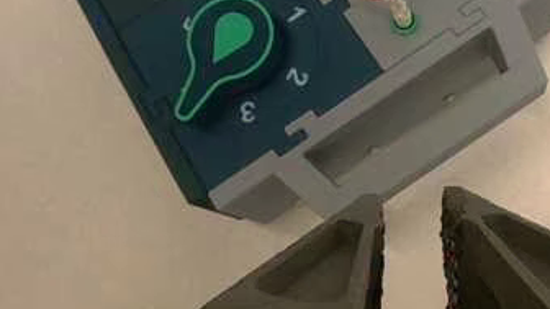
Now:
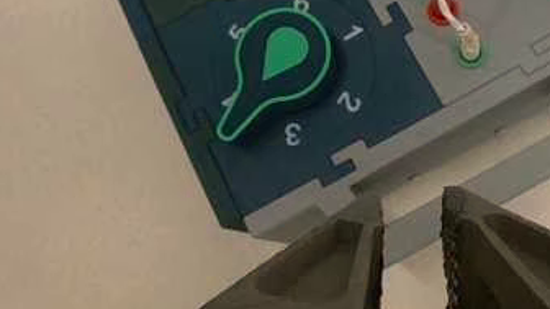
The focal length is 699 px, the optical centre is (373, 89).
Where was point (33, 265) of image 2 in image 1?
[26, 271]
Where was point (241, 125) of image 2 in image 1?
[196, 105]
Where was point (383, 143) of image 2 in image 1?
[331, 110]
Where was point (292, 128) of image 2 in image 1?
[246, 106]
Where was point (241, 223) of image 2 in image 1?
[206, 198]
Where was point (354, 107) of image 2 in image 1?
[302, 81]
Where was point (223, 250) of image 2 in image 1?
[203, 239]
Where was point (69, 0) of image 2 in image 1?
[43, 22]
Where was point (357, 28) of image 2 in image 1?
[300, 9]
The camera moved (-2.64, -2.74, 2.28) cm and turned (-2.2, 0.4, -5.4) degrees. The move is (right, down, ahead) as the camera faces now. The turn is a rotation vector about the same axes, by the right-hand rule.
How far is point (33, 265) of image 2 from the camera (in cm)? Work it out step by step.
Same point in image 1: (26, 271)
Lens distortion: small
With the camera's turn undone = (26, 271) rotated by (2.2, -0.4, 5.4) degrees = (9, 210)
Disparity in y = 210 - 265 = -55 px
Pixels from centre = 210 - 89 = 121 px
Depth = (focal length * move down - pixels from centre * move ahead) / disparity = (699 * (-2.74) - 121 * 2.28) / (-55) = (-1915.26 - 275.88) / (-55) = -2191.14 / (-55) = 39.8 cm
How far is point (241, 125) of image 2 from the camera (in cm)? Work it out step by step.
Same point in image 1: (196, 105)
Lens distortion: small
With the camera's turn undone = (196, 105) rotated by (2.2, -0.4, 5.4) degrees = (191, 61)
Disparity in y = 61 - 125 = -64 px
Pixels from centre = 61 - 89 = -28 px
Depth = (focal length * move down - pixels from centre * move ahead) / disparity = (699 * (-2.74) - (-28) * 2.28) / (-64) = (-1915.26 - (-63.84)) / (-64) = -1851.42 / (-64) = 28.9 cm
